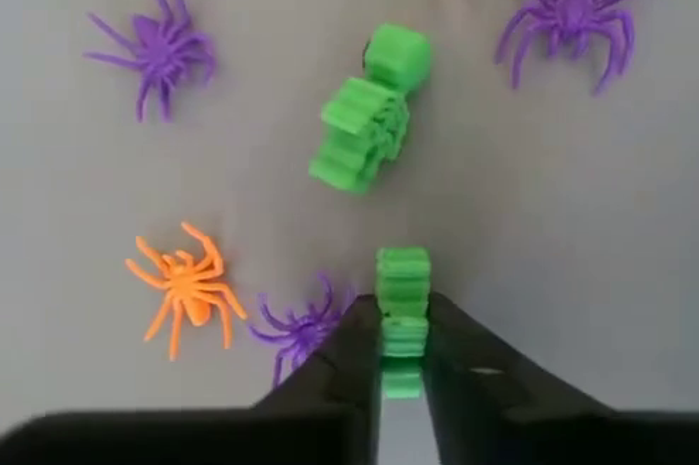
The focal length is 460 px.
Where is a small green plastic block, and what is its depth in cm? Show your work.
Location: (398, 53)
Edges: (368, 46), (429, 70)
Span in pixels = sqrt((429 - 368)^2 + (70 - 46)^2) = 66 px
Real span: about 1.4 cm
Distance from the camera = focal length * real span / span in pixels = 460 * 1.4 / 66 = 9.8 cm
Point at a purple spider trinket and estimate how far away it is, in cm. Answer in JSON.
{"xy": [171, 45], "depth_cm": 10.5}
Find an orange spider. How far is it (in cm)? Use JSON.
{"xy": [187, 286], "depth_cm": 11.6}
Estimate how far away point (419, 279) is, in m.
0.096
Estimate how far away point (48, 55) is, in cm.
11.2
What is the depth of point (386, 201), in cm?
10.2
